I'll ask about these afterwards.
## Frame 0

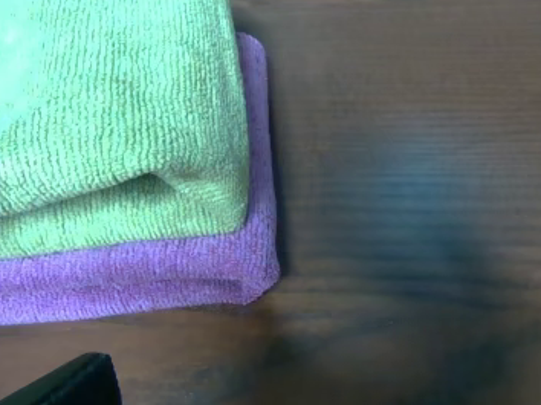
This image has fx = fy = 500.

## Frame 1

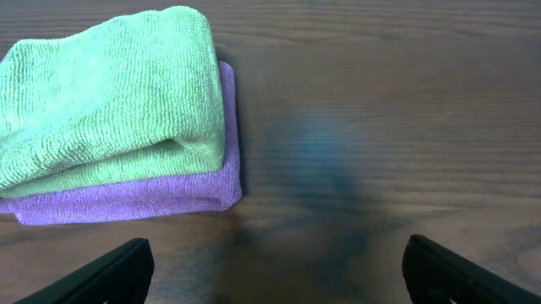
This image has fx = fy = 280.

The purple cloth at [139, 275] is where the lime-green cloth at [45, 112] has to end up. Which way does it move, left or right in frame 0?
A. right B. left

A.

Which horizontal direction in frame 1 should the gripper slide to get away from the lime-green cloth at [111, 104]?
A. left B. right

B.

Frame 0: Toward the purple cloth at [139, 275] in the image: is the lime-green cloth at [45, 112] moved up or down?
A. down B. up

A.

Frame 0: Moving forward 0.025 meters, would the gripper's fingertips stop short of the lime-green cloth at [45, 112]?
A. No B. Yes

B.

